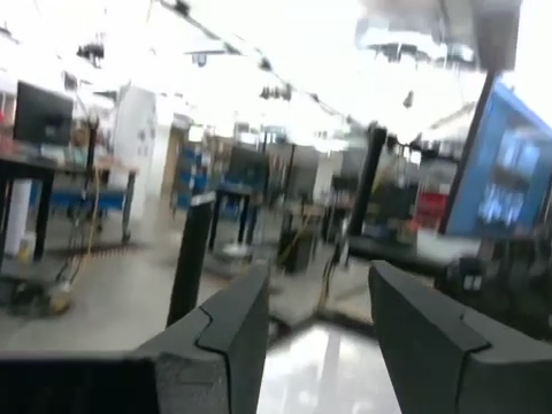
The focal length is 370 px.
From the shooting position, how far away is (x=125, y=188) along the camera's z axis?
5.062 meters

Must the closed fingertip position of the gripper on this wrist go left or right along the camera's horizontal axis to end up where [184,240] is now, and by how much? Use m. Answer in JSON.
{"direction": "left", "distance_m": 0.484}

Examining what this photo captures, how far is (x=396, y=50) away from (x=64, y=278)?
156.74 inches

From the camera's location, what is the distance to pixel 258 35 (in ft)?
14.613

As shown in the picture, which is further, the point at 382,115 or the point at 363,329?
the point at 382,115

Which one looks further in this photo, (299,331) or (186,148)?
(186,148)

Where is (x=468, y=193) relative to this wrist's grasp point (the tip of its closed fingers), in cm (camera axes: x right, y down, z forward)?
(48.6, -5.4, 83.9)

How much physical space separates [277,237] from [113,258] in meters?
2.159

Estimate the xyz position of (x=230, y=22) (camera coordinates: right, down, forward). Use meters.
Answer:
(-0.520, -2.127, 4.318)

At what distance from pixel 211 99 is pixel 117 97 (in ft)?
4.129

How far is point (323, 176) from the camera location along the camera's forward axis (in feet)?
17.413

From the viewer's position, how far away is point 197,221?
6.275 feet

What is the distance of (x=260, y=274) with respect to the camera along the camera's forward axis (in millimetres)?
94

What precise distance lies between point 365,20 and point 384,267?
167.45 inches

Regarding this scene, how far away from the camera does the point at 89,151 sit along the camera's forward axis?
123.34 inches

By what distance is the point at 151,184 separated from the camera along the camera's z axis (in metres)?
5.583

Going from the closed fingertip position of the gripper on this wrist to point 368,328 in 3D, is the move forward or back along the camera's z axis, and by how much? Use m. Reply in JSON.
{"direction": "forward", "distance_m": 0.688}

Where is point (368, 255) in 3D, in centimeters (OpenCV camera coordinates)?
(29.4, 15.5, 117.1)

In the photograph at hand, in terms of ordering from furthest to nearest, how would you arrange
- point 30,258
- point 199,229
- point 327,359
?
point 30,258
point 199,229
point 327,359

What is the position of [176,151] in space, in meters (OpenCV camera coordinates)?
(-1.482, -0.832, 5.632)

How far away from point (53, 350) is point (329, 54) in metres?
4.062

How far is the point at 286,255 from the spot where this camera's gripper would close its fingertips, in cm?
462.4

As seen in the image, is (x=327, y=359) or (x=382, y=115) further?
(x=382, y=115)

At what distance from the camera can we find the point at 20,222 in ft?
10.422

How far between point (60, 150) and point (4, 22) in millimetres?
2469

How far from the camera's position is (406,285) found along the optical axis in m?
0.085

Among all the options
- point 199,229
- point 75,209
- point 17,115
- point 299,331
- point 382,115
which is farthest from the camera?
point 382,115
